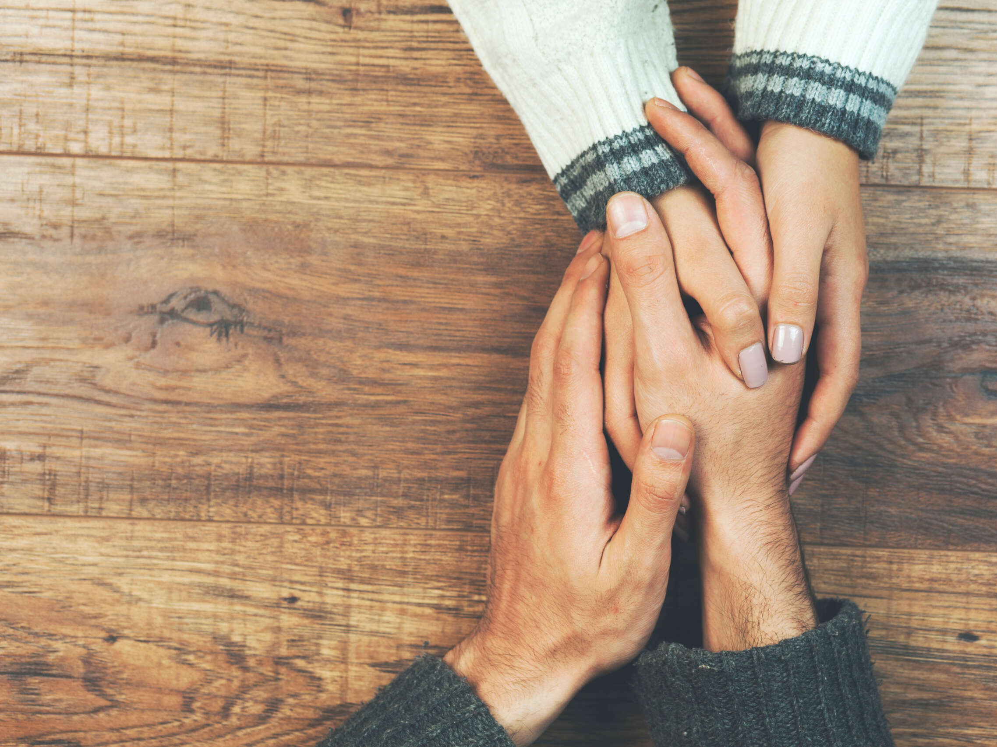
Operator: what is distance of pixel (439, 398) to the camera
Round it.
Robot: 45 centimetres.
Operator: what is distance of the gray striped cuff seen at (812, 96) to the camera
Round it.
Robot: 39 centimetres.
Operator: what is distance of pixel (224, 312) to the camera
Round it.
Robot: 45 centimetres.
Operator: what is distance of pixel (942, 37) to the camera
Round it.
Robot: 45 centimetres.
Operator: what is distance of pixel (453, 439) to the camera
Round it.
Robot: 45 centimetres.
